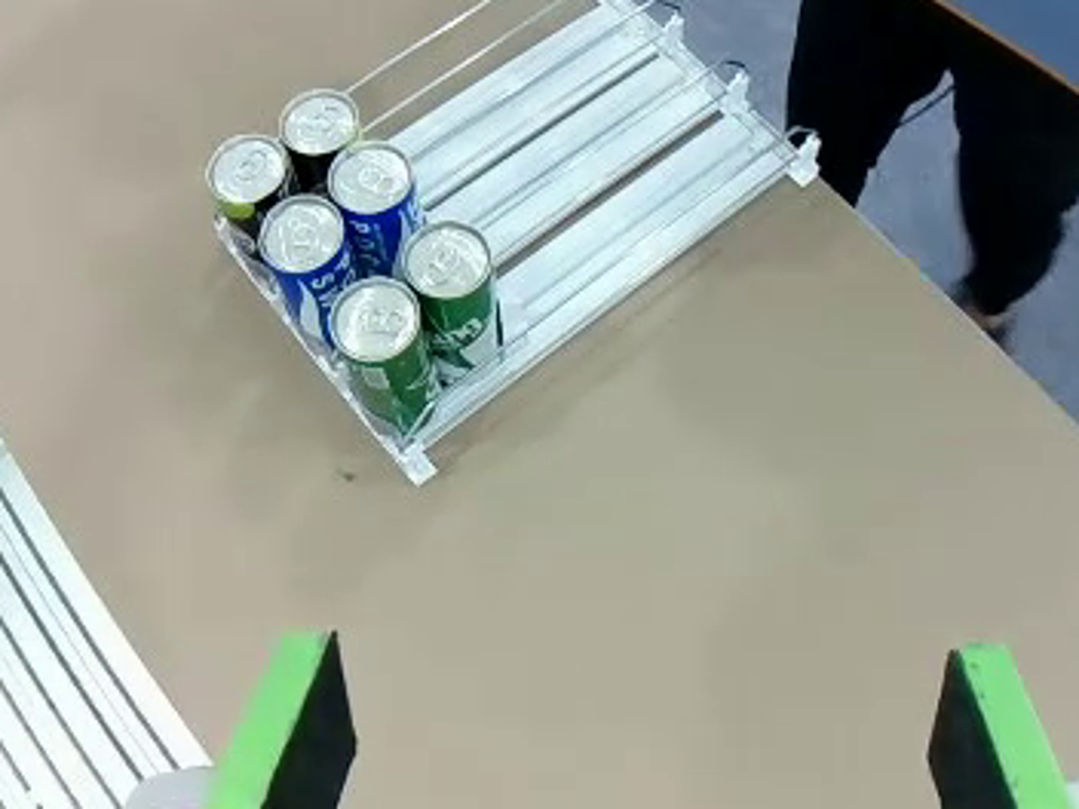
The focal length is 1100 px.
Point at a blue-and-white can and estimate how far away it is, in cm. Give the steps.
Location: (369, 179)
Edge pixels: (358, 145), (398, 264)
Apparent size = √((398 − 358)² + (264 − 145)²) = 126 px
Real size ≈ 7.9 cm
Depth = focal length × real size / apparent size = 1100 × 7.9 / 126 = 69.0 cm
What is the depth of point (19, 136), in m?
0.809
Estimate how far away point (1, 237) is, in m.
0.772
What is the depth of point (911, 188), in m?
1.882
